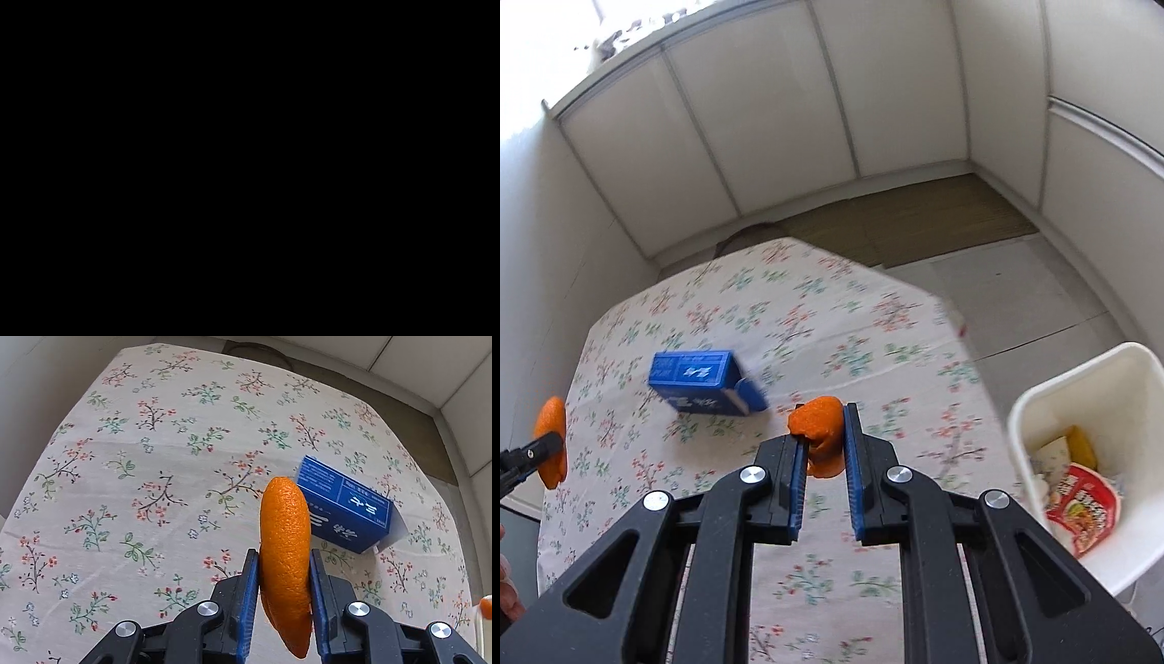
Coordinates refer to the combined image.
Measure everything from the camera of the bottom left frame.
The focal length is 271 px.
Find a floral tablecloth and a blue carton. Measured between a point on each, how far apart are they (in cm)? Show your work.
Floral tablecloth: pixel (132, 468), depth ~ 24.8 cm
Blue carton: pixel (344, 507), depth ~ 24.9 cm
Offset in the image plane ~ 21.8 cm
Depth offset = 24.9 - 24.8 = 0.1 cm
Distance = sqrt(offset in the image plane**2 + depth offset**2) = sqrt(21.8**2 + 0.1**2) = 21.8 cm
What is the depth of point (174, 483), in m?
0.258
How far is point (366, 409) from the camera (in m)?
0.448
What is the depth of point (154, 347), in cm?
35.2
